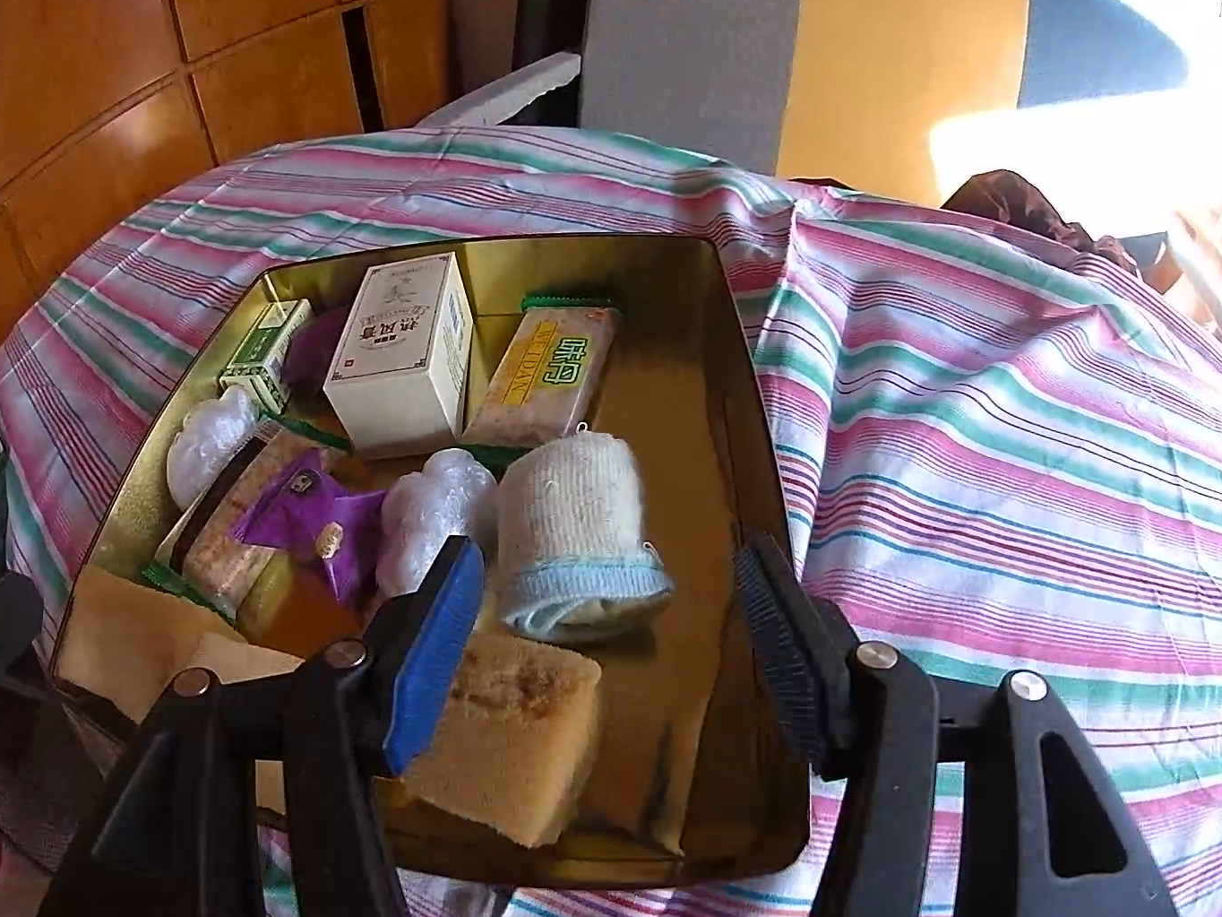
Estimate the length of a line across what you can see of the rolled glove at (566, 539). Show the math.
Real size ≈ 7.2 cm
Edges: (538, 446), (598, 640)
Size in the image = √((598 - 538)² + (640 - 446)²) = 203 px
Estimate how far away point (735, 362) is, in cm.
23.8
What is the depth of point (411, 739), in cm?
6.7
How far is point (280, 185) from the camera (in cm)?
50.9
